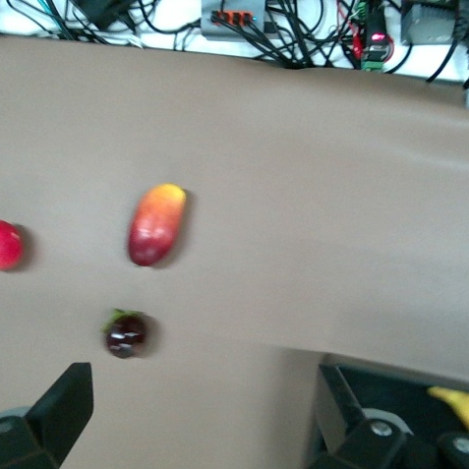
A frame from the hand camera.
1. how much to nudge the hand left or right for the small dark fruit at (125, 329)
(Unit: centimeters) Number only. Count right as positive.
-12.7
2. Along the line the hand is pointing, how far ahead of the fingertips does the small dark fruit at (125, 329) lie? (Unit: centimeters) Number only.
33.6
